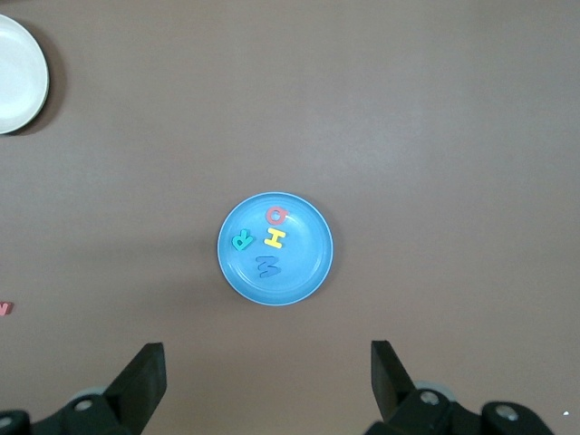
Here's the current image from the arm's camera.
The depth of the spot at (36, 65) is 59.7 cm.
In this image, the depth of the spot at (112, 222) is roughly 62.7 cm.
The spot at (294, 122) is at a depth of 60.1 cm.
The straight-line distance between the spot at (294, 122) and the spot at (529, 199) is 42.8 cm.
In camera coordinates, the spot at (535, 219) has a depth of 60.3 cm.
Measured in 3D, the distance from the spot at (535, 219) to the spot at (112, 222) is 74.5 cm.
